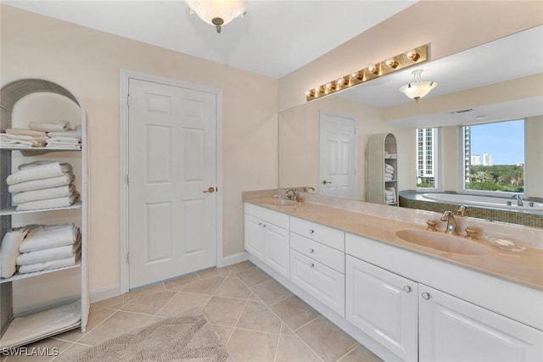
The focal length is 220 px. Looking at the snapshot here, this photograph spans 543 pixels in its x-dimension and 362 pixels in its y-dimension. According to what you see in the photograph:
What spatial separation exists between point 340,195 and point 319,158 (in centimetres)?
51

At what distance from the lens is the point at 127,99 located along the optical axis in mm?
2154

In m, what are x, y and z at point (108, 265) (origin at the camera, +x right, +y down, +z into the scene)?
(-1.55, 0.80, 2.11)

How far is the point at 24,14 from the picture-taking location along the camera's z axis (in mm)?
1775

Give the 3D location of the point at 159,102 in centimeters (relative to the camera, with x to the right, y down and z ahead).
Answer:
(-116, -82, 232)

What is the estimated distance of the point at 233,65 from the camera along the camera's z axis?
2.73 meters

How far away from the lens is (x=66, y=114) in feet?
6.29

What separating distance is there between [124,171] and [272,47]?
1.95 metres

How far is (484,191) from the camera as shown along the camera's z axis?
1494 mm

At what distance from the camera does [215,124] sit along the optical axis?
264 centimetres

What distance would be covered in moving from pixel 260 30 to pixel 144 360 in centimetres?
271

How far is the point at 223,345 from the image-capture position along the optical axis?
156cm

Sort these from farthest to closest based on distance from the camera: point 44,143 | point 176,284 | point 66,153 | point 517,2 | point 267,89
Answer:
point 267,89
point 176,284
point 66,153
point 44,143
point 517,2

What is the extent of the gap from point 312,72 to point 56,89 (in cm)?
240

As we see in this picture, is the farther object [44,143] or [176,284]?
[176,284]

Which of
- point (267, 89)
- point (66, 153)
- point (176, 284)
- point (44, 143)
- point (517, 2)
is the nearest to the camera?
point (517, 2)

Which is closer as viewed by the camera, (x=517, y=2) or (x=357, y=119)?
(x=517, y=2)

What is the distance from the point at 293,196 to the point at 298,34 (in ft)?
5.69

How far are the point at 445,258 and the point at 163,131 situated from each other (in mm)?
2513

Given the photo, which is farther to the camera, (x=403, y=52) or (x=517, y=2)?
(x=403, y=52)

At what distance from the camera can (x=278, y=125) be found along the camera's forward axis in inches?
124

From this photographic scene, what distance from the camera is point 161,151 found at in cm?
234

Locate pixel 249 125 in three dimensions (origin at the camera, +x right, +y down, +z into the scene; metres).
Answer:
(-0.28, -0.72, 2.91)
